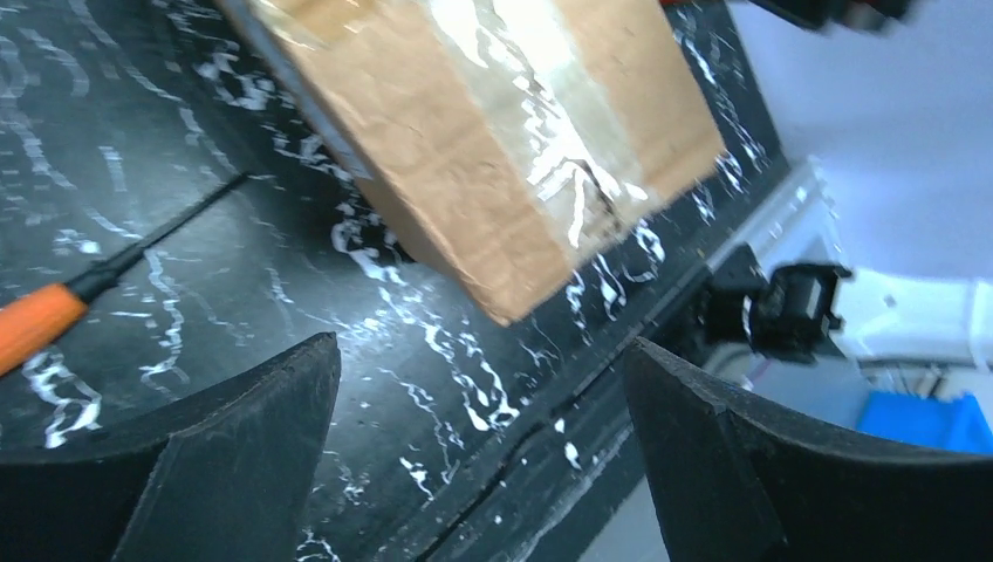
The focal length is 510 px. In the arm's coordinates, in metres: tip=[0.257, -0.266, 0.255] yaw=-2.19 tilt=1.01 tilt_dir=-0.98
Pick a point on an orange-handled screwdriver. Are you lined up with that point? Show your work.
Orange-handled screwdriver: at (42, 313)
Where the gripper would land if lowered straight down: (315, 321)
Offset right in the picture ≈ -0.145 m
Offset up in the picture ≈ 0.007 m
Picture right, in the arm's axes = (cos(yaw), sin(yaw)) = (cos(-2.19), sin(-2.19)) = (-0.580, -0.814)
Picture up, in the arm's axes = (-sin(yaw), cos(yaw)) = (0.814, -0.580)
Move = offset right × picture right + offset up × picture up = -0.145 × (-0.580, -0.814) + 0.007 × (0.814, -0.580) = (0.090, 0.114) m
Goal = tip + move = (0.257, -0.266) + (0.090, 0.114) = (0.347, -0.152) m
Distance to move = √(0.090² + 0.114²) = 0.145 m
Lined up (within 0.02 m)? 0.145 ≥ 0.02, so no
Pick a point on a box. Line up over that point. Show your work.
Box: at (515, 108)
Where the gripper would land if lowered straight down: (315, 321)
Offset right in the picture ≈ 0.028 m
Offset up in the picture ≈ 0.085 m
Picture right, in the arm's axes = (cos(yaw), sin(yaw)) = (cos(-2.19), sin(-2.19)) = (-0.580, -0.814)
Picture up, in the arm's axes = (-sin(yaw), cos(yaw)) = (0.814, -0.580)
Move = offset right × picture right + offset up × picture up = 0.028 × (-0.580, -0.814) + 0.085 × (0.814, -0.580) = (0.053, -0.072) m
Goal = tip + move = (0.257, -0.266) + (0.053, -0.072) = (0.310, -0.338) m
Distance to move = √(0.053² + (-0.072)²) = 0.089 m
Lined up to begin with (within 0.02 m)? 0.089 ≥ 0.02, so no
